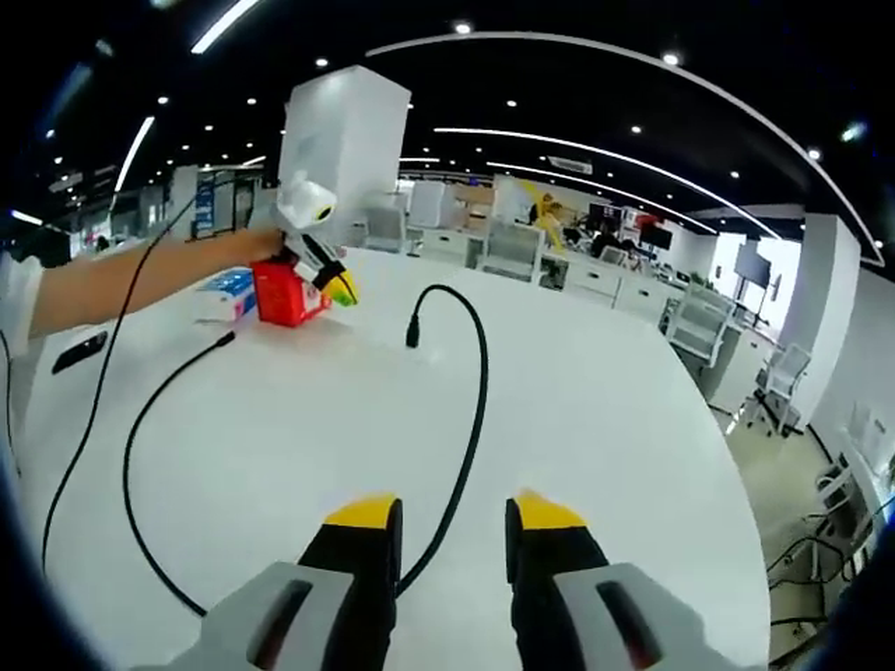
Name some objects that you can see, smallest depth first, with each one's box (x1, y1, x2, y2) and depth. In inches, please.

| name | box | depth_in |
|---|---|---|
| white cabinet | [615, 274, 682, 327] | 70.5 |
| white cabinet | [564, 261, 622, 306] | 74.6 |
| white office chair | [478, 221, 545, 284] | 79.9 |
| white cabinet | [420, 229, 470, 267] | 84.2 |
| white office chair | [365, 205, 407, 253] | 94.6 |
| white office chair | [599, 246, 628, 266] | 119.8 |
| computer monitor | [639, 225, 673, 250] | 146.5 |

